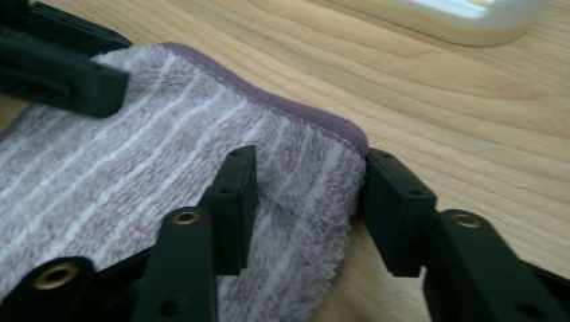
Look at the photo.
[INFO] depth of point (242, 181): 7.4 cm
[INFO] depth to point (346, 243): 9.0 cm
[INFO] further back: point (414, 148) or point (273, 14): Point (273, 14)
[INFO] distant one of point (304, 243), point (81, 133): Point (81, 133)
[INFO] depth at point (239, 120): 11.1 cm
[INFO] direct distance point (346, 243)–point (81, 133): 11.1 cm
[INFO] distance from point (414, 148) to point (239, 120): 7.4 cm
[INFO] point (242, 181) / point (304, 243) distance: 2.7 cm
